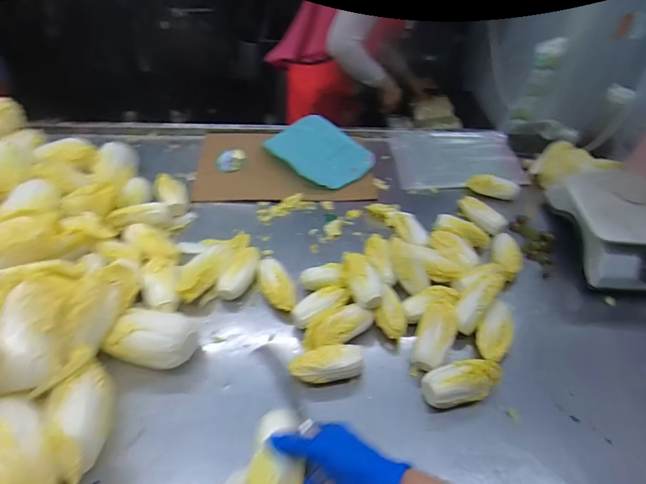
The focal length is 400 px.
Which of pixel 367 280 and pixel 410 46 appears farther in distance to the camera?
pixel 410 46

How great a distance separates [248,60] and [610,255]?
2.260 meters

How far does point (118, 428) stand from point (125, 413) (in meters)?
0.019

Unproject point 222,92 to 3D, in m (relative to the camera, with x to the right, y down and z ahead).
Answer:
(-0.606, -0.918, 2.543)

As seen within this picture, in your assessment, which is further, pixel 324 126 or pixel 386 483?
pixel 324 126

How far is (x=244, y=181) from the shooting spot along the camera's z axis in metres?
1.000

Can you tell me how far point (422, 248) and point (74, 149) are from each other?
789mm

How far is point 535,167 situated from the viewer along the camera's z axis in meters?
0.983

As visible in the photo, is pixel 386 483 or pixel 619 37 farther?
pixel 619 37

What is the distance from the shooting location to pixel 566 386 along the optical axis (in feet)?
1.992

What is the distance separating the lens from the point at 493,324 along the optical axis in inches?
25.50

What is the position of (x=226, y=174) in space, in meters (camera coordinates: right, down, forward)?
(-0.233, -0.166, 1.019)

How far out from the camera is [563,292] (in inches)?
30.28

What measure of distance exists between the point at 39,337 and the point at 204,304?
0.231 m

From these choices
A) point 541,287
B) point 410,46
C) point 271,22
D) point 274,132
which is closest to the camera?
point 541,287

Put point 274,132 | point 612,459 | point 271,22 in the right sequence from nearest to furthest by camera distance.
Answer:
point 612,459 < point 274,132 < point 271,22

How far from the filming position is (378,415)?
1.921 feet

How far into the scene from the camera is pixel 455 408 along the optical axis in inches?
23.44

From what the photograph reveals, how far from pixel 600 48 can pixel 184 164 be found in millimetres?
1109

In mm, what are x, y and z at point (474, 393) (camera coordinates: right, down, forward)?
(223, 223, 576)

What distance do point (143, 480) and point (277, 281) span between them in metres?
0.327

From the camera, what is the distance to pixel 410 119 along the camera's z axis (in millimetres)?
1809

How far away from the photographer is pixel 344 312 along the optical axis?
2.155 feet
